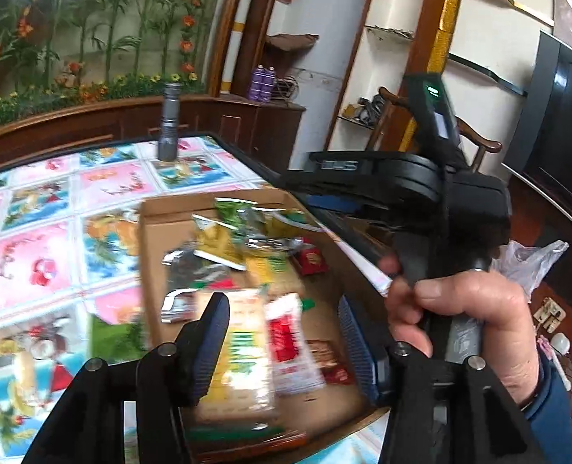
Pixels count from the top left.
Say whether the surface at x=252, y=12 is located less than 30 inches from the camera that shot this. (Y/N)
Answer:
N.
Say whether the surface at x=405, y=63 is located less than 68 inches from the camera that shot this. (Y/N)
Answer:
Y.
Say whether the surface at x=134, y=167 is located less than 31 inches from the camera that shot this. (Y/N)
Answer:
Y.
